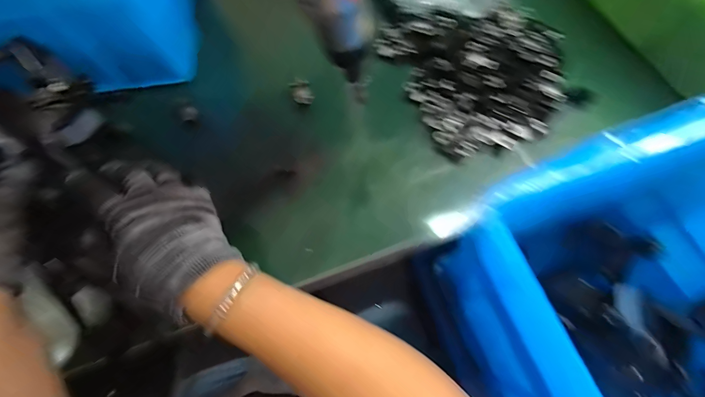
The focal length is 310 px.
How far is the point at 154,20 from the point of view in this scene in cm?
49.7

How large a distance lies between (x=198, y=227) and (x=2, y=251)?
0.168 metres

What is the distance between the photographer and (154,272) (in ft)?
0.762

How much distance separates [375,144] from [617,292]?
65.1cm

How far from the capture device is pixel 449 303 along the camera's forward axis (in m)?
0.454

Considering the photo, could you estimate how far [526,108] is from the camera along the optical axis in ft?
1.331

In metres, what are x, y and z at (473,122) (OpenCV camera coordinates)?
(0.152, -0.096, 0.395)

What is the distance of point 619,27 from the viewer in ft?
1.549

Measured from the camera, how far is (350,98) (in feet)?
2.641

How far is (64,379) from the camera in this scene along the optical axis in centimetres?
31.6

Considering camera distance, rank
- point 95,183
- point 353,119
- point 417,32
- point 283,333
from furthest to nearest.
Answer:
1. point 353,119
2. point 417,32
3. point 95,183
4. point 283,333

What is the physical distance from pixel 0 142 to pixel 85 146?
96 millimetres

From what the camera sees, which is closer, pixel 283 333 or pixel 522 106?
pixel 283 333

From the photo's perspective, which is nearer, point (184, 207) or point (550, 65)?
point (184, 207)

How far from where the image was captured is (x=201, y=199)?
0.284m

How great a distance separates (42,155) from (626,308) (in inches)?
27.73

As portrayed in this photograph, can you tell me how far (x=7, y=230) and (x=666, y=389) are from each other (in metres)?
0.744

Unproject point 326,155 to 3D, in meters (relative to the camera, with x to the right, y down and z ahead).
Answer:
(-0.074, -0.122, 0.882)

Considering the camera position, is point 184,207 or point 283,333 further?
point 184,207

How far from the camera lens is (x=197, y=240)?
0.254m

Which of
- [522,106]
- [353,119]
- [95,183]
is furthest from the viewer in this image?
[353,119]

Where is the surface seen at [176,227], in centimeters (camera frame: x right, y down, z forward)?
(-14.0, 2.3, 24.9)

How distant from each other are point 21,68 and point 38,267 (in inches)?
9.59
